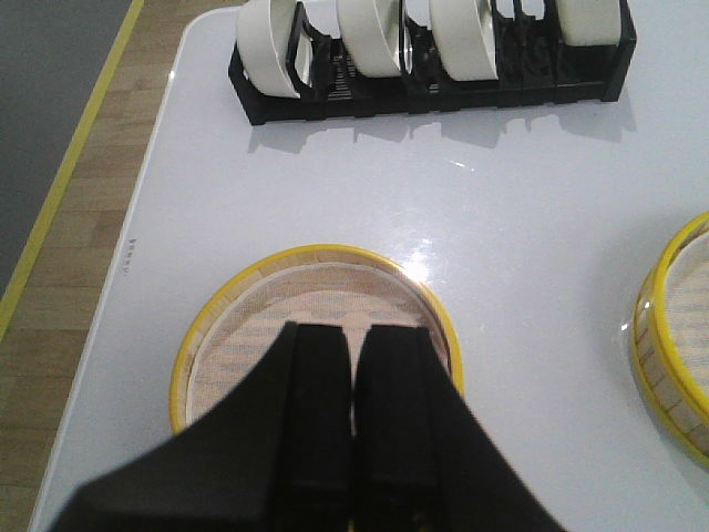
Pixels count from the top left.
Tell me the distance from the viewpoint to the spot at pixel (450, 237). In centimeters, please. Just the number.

51.8

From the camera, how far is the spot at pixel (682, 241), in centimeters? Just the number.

40.8

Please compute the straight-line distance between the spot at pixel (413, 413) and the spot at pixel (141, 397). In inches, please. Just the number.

18.2

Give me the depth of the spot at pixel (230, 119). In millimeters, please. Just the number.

646

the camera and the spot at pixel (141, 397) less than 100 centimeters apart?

yep

